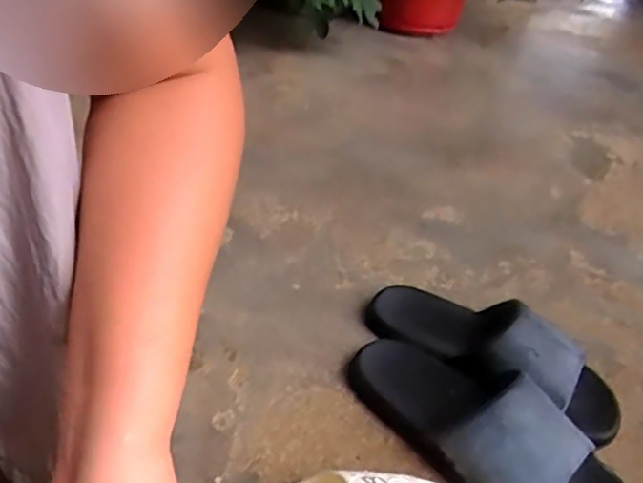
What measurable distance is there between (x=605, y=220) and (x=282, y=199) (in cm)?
48.8

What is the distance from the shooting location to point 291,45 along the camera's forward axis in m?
1.32

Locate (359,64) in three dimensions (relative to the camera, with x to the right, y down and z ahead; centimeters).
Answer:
(8.1, -37.9, 135.2)

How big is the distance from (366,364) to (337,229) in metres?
0.26

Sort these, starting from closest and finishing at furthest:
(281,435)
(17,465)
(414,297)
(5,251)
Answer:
(5,251) → (17,465) → (281,435) → (414,297)

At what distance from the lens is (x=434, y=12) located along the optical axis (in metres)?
1.39

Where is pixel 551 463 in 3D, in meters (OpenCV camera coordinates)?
(0.186, 0.179, 0.497)

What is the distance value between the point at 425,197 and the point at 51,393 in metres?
0.67

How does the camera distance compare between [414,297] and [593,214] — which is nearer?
[414,297]

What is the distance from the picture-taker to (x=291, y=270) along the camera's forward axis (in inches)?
29.25

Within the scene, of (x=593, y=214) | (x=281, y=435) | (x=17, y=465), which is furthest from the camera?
(x=593, y=214)

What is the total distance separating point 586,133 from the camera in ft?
3.80

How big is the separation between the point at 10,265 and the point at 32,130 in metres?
0.08

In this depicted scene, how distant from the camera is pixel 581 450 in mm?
513

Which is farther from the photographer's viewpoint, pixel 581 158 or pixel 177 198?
pixel 581 158

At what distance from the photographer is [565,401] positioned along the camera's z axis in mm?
578

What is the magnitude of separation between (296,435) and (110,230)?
315 mm

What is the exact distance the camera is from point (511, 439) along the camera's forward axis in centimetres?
49.7

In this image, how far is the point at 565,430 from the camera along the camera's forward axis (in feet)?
1.71

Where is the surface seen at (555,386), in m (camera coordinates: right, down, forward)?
(0.219, 0.135, 0.578)

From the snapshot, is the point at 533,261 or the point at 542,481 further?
the point at 533,261

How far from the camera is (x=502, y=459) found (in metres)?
0.50
